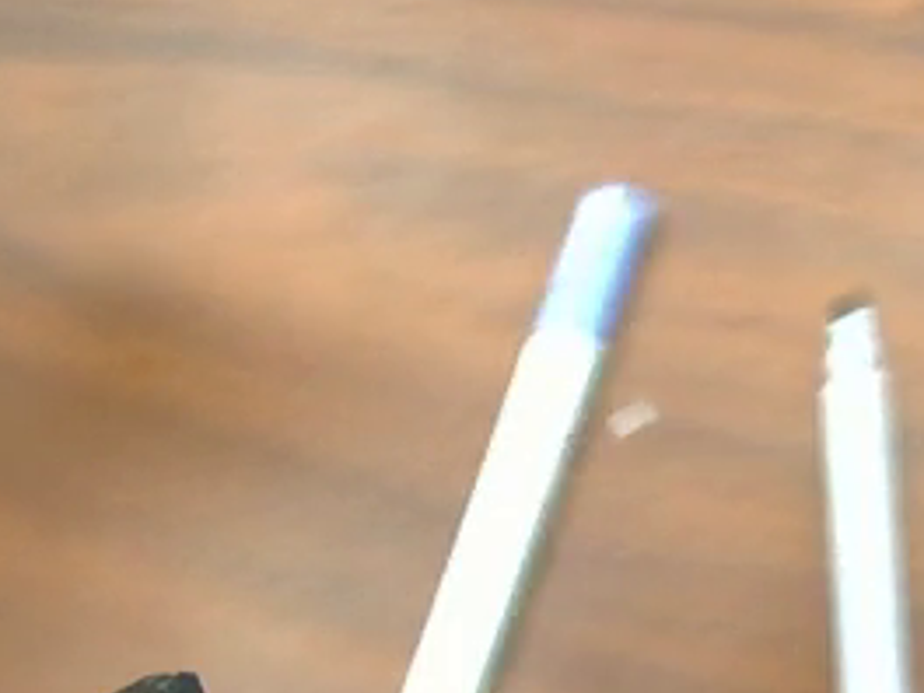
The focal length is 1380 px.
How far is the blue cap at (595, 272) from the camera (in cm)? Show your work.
Real size ≈ 3.0 cm
Opposite edges: (576, 326), (625, 187)
Size in the image = √((625 − 576)² + (326 − 187)²) = 147 px
Depth = focal length × real size ÷ size in the image = 1380 × 3.0 ÷ 147 = 28.2 cm
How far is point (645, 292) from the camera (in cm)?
27.5
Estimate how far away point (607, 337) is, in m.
0.275
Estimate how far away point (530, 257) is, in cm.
27.9
